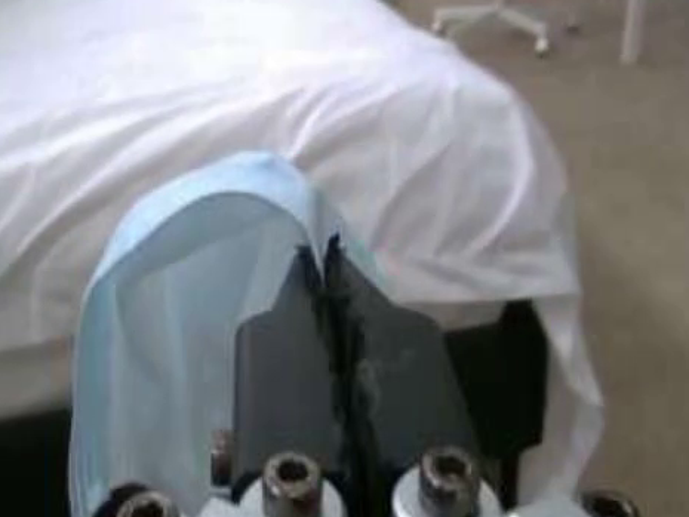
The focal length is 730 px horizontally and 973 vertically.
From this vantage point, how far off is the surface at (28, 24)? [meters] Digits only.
1.470
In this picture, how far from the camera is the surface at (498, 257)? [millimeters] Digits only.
893
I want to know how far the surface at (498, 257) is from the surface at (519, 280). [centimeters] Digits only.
3.2
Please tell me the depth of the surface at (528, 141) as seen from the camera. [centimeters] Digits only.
90.9
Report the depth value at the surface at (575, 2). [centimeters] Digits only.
402.5
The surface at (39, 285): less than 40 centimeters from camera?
No.
